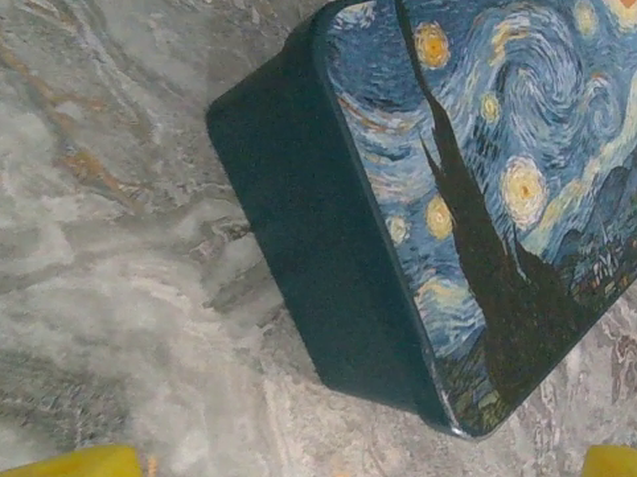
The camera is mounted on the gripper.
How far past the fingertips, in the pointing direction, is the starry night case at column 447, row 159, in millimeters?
75
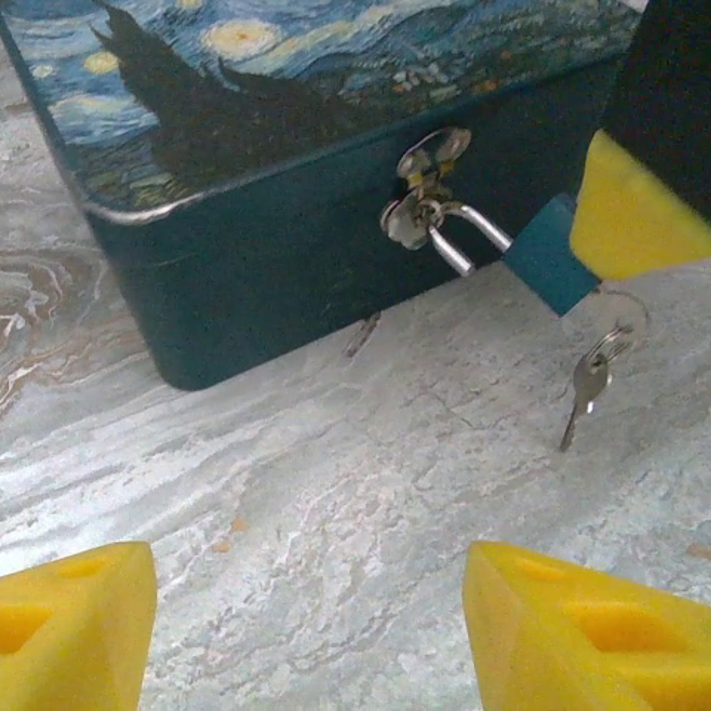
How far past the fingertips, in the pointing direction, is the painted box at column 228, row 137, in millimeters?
76
